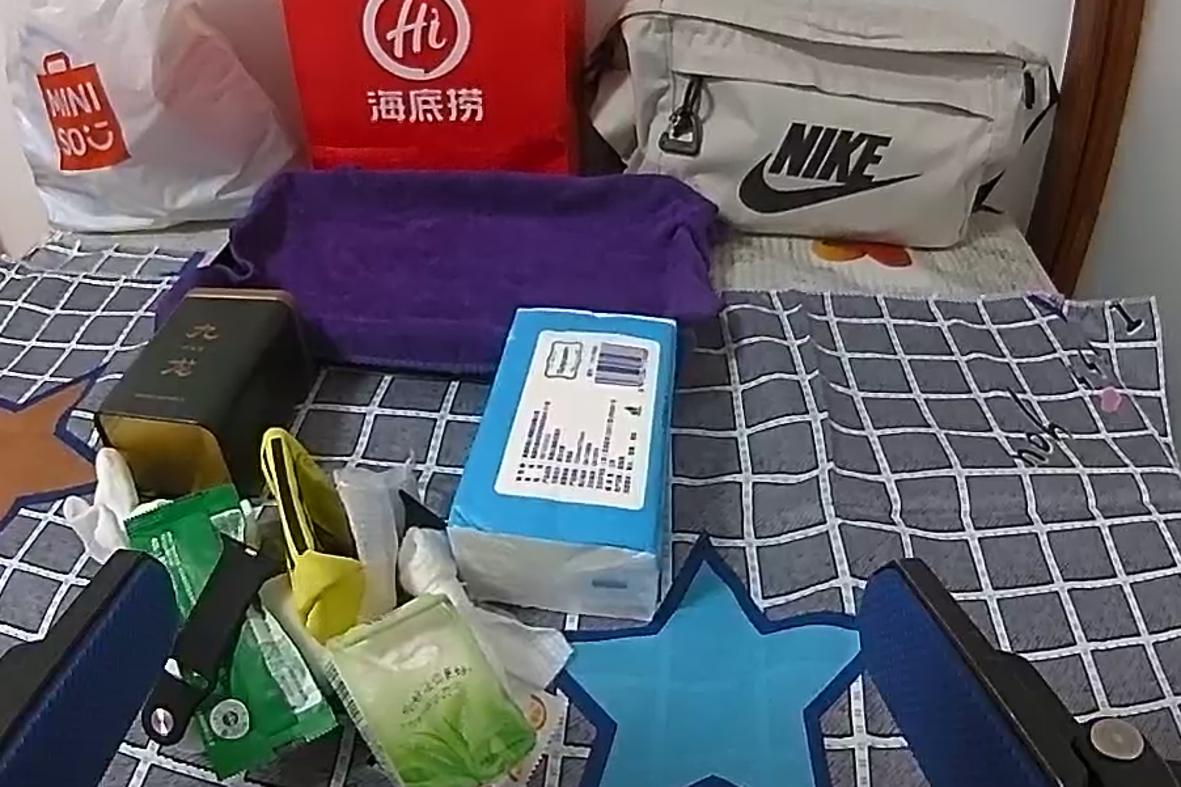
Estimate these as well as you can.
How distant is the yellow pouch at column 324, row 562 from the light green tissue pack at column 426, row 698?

0.066m

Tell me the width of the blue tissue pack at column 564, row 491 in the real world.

0.089m

